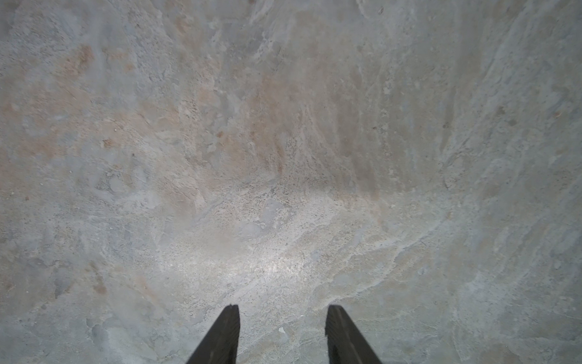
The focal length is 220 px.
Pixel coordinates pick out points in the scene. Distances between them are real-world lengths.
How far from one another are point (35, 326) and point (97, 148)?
0.571 ft

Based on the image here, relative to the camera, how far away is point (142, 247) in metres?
0.185

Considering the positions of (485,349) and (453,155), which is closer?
(453,155)

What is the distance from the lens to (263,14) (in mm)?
164

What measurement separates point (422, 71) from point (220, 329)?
0.671ft

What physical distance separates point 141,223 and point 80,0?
16.5cm

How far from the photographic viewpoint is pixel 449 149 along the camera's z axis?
0.181 m

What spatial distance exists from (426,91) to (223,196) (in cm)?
18.1

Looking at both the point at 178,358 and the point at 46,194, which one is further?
the point at 178,358

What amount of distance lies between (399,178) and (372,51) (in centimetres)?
9.5

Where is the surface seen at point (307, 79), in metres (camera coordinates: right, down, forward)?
(0.013, -0.073, 0.170)

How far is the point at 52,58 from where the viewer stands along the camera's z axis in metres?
0.165

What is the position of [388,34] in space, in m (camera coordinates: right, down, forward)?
(0.073, -0.103, 0.168)

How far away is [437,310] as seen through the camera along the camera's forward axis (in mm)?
199

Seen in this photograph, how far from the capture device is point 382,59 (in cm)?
17.0

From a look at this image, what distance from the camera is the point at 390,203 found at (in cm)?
18.5

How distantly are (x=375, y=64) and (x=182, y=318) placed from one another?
10.27 inches

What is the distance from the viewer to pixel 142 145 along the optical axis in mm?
175

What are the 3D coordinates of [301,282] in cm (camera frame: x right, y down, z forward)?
(0.9, 8.4, 19.2)

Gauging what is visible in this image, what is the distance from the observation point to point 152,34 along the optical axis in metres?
0.165
